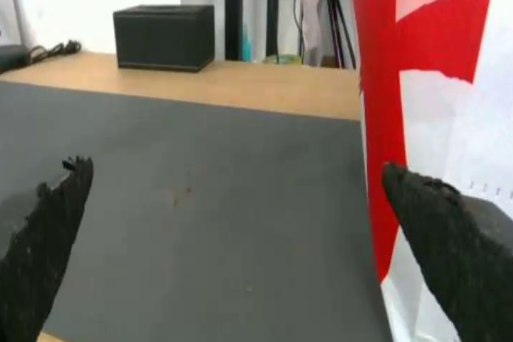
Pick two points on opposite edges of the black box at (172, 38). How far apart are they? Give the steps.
Actual span: about 22.8 cm
Edge pixels: (115, 38), (214, 38)
Span in the image = 214 - 115 = 99 px
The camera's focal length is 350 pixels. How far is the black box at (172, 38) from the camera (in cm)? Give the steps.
Distance = focal length * actual span / span in the image = 350 * 22.8 / 99 = 80.6 cm
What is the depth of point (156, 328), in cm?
25.1
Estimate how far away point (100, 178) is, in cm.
41.7
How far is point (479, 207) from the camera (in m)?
0.09
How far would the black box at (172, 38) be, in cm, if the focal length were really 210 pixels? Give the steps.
Distance = focal length * actual span / span in the image = 210 * 22.8 / 99 = 48.4 cm
